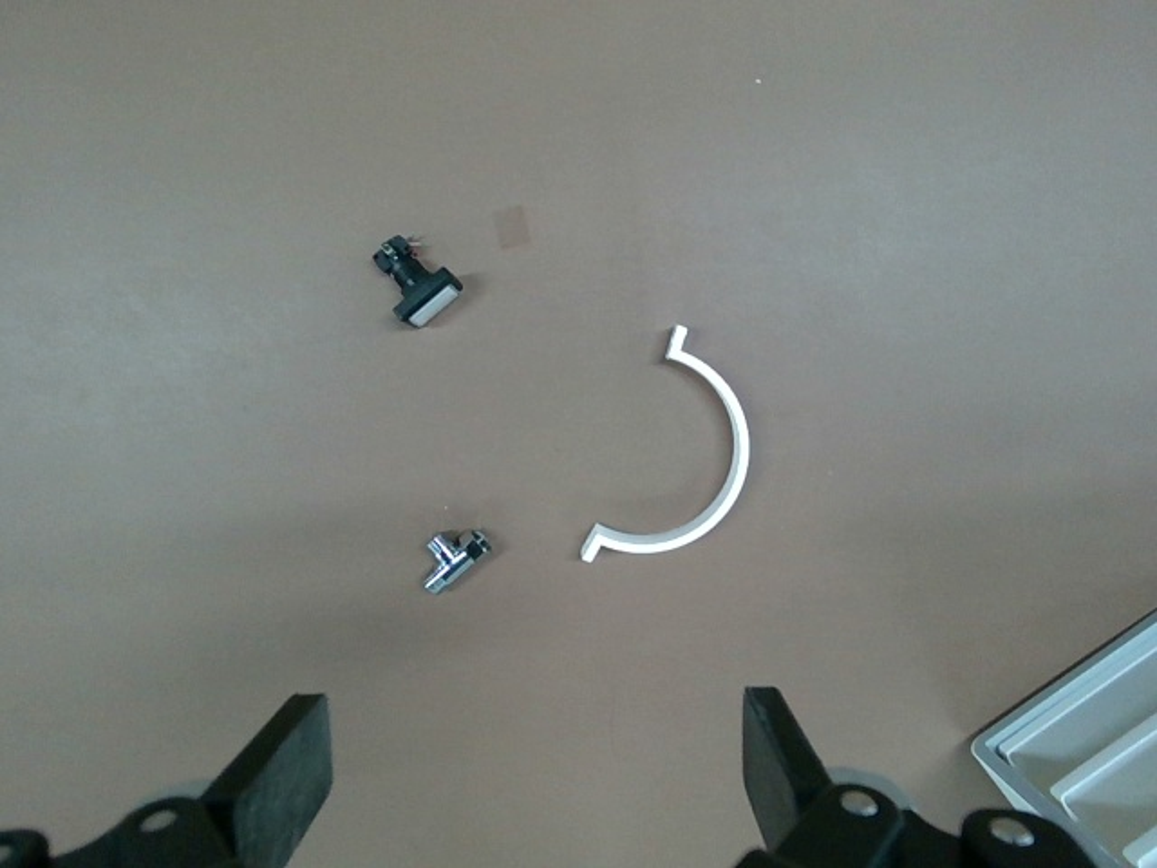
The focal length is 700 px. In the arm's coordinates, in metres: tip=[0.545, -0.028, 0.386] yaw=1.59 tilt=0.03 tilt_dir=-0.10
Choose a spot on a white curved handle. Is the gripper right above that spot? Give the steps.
White curved handle: at (604, 537)
Spot straight below the gripper: (573, 461)
Offset right in the image ≈ 0.023 m
Offset up in the image ≈ -0.058 m
Image right, in the arm's axes = (cos(yaw), sin(yaw)) = (cos(1.59), sin(1.59)) = (-0.019, 1.000)
Image up, in the arm's axes = (-sin(yaw), cos(yaw)) = (-1.000, -0.019)
Move = offset right * image right + offset up * image up = 0.023 * (-0.019, 1.000) + (-0.058) * (-1.000, -0.019) = (0.058, 0.024) m
Target = tip + move = (0.545, -0.028) + (0.058, 0.024) = (0.603, -0.004) m
Length of the move = sqrt(0.058^2 + 0.024^2) = 0.063 m
Lined up (within 0.02 m)? 0.063 >= 0.02, so no
